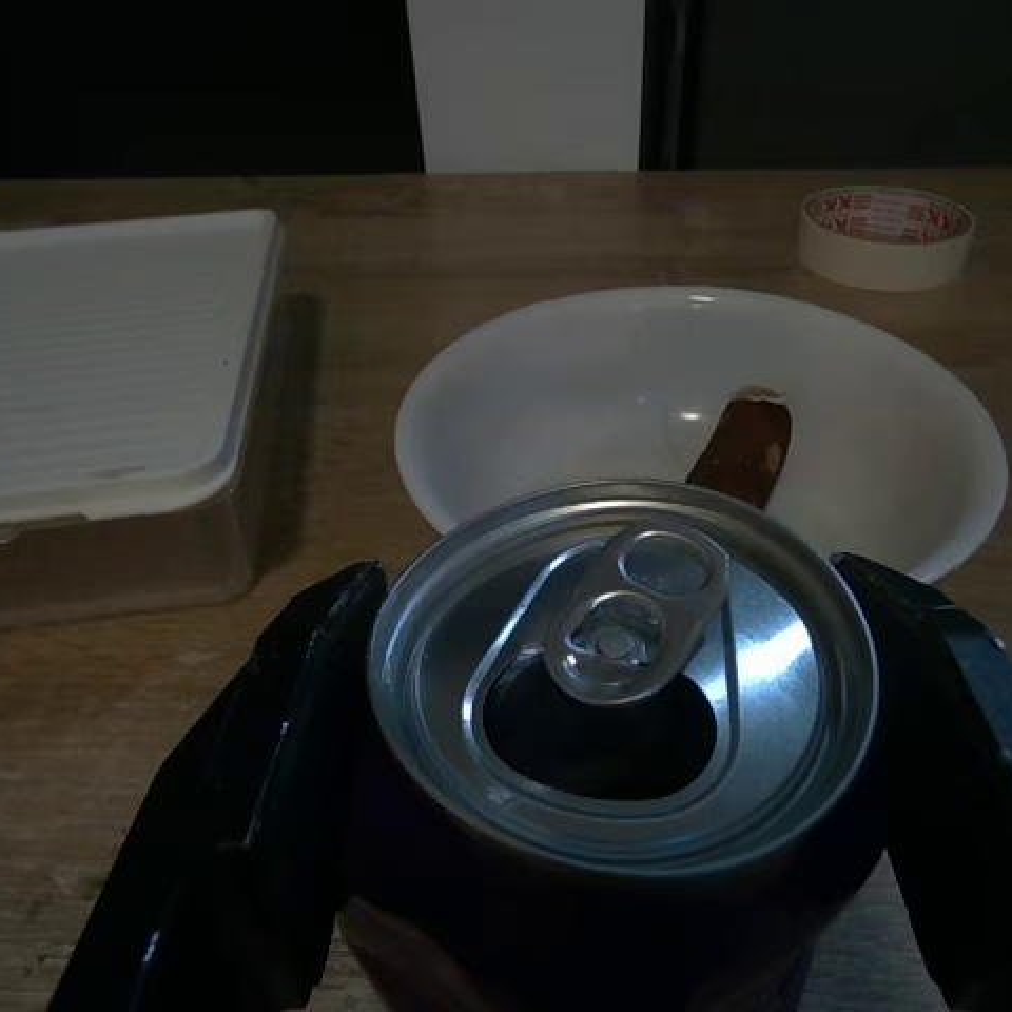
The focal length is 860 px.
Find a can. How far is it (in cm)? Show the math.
Pixel: (623, 673)
Endpoints: (363, 747), (871, 747)
Size in pixels = 871 − 363 = 508 px
Actual size ≈ 4.5 cm
Depth = focal length × actual size ÷ size in pixels = 860 × 4.5 ÷ 508 = 7.6 cm
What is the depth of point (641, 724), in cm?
7.9
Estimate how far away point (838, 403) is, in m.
0.286
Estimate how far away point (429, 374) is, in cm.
27.6
